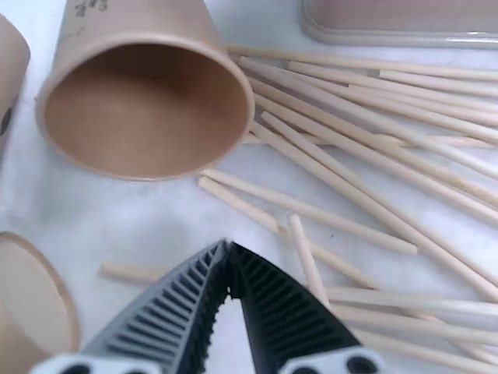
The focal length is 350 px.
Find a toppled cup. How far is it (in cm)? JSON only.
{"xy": [149, 109], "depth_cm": 15.3}
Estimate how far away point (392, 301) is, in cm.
13.7
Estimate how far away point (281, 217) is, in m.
0.15
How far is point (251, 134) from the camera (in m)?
0.16
